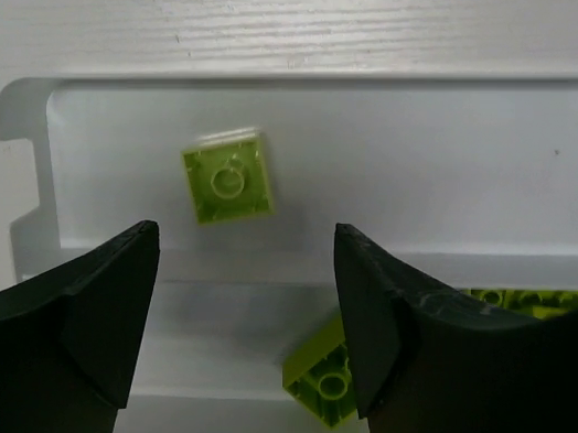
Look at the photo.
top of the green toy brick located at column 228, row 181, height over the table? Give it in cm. 2 cm
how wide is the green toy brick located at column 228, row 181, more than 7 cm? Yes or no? no
